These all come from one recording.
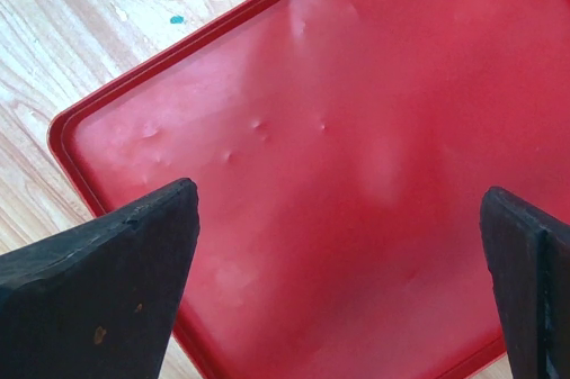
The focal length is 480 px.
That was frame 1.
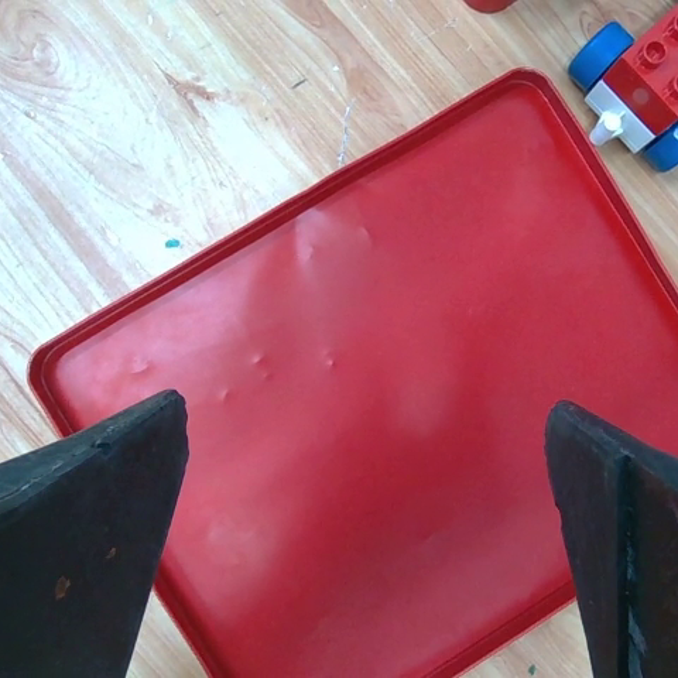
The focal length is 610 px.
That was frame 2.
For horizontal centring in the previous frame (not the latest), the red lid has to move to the left.
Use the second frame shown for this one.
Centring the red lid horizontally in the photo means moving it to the left.
